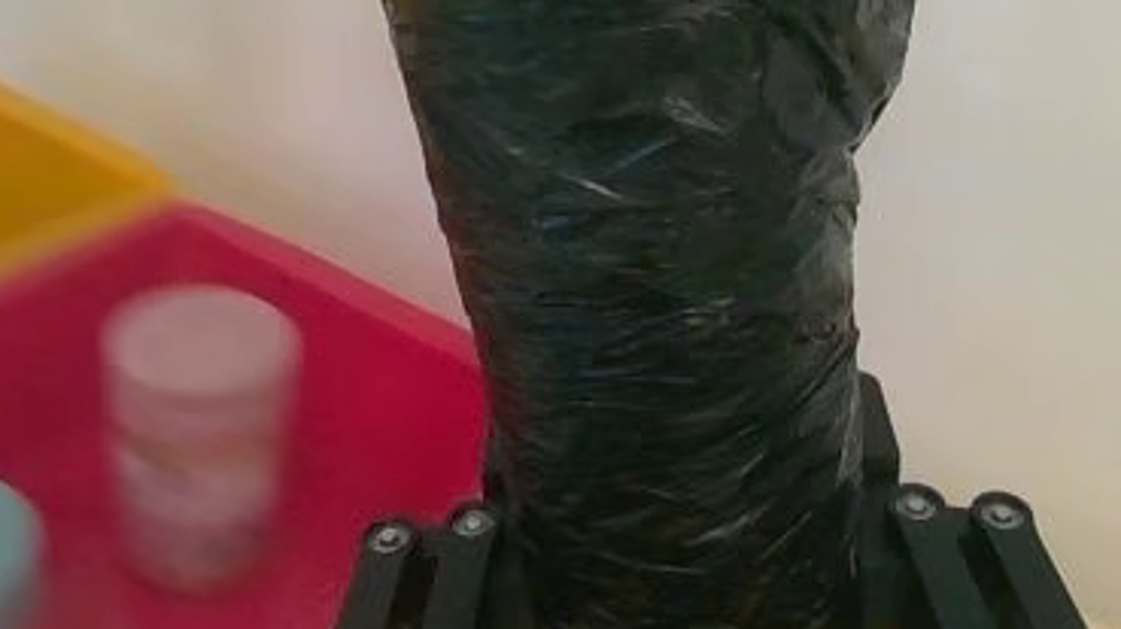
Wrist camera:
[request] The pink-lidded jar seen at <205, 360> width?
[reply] 0.046 metres
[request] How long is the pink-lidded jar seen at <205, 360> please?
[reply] 0.092 metres
